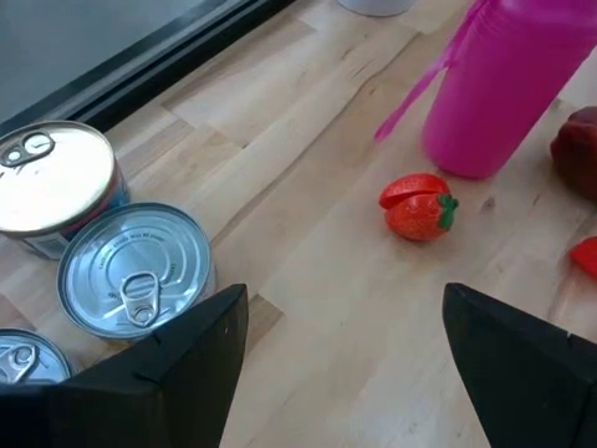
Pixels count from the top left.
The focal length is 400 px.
is the gripper right of the cans
(Y/N)
Answer: Y.
would 6.3 cm of forward travel leave the gripper short of the cans
(Y/N)
Answer: Y.
